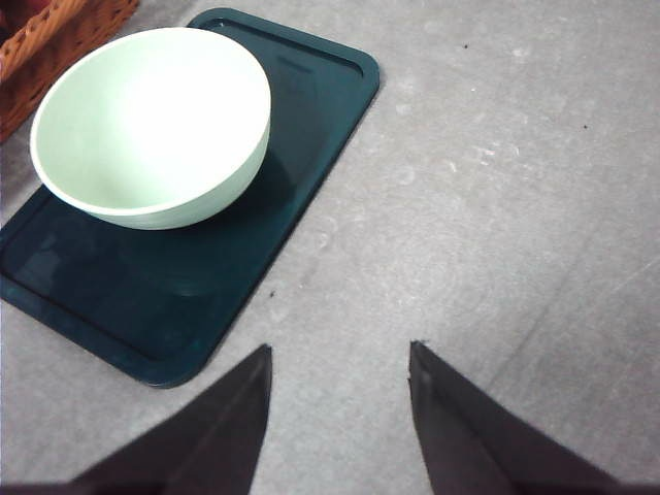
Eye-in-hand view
### Give me the width of the bowl, please.
1. 0.03 m
2. 0.02 m
3. 0.13 m
4. 0.06 m
3

### Please report the distance between the lens and the bowl.
1. 0.97 m
2. 0.55 m
3. 1.73 m
4. 0.31 m
4

### What's the distance between the tray at 150,301 and the basket at 69,28?
1. 0.45 m
2. 0.97 m
3. 0.21 m
4. 0.10 m
3

### At what distance from the camera does the tray appear?
1. 0.19 m
2. 0.27 m
2

